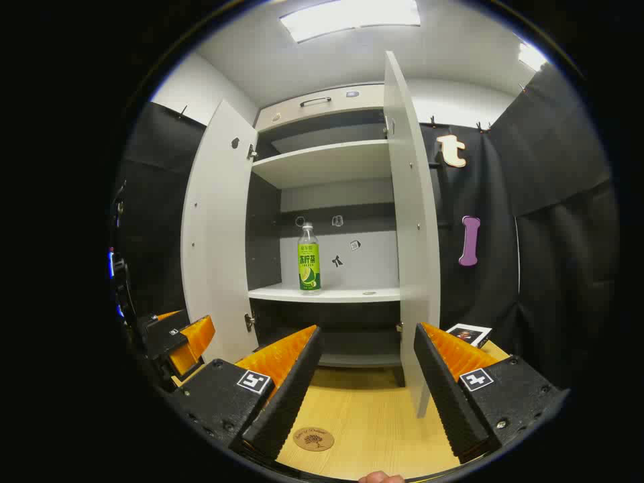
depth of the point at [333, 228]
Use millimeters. About 873 mm
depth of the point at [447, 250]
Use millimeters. About 889 mm
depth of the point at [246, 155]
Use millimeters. About 625 mm
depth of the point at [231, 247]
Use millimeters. About 584 mm
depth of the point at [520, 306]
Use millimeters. About 671 mm
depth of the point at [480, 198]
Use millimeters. About 844 mm
